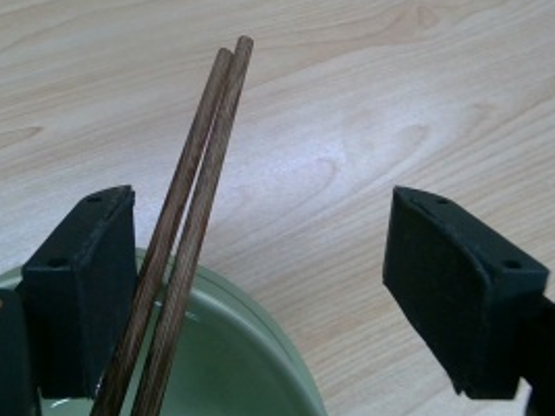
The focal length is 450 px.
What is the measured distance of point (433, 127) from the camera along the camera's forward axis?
22.2 cm

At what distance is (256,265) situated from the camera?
0.18m

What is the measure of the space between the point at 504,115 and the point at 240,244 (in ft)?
0.48

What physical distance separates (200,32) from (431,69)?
11.6 centimetres

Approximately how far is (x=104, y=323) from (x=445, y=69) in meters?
0.21

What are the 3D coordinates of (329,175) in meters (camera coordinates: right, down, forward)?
(0.022, -0.014, 0.202)

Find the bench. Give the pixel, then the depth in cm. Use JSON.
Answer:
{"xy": [400, 67], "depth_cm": 23.1}

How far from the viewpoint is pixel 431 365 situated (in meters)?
0.18

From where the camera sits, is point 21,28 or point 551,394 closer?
point 551,394

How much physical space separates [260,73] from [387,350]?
0.13 metres

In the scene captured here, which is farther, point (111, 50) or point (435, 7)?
point (435, 7)

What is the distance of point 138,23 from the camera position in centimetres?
21.2

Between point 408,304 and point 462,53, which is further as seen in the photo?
point 462,53

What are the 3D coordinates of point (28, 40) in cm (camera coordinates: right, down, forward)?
(-11.8, -8.0, 19.8)

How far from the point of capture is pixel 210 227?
184 millimetres

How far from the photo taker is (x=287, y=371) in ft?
0.33

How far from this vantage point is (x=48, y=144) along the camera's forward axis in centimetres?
18.3

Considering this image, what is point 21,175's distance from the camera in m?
0.18
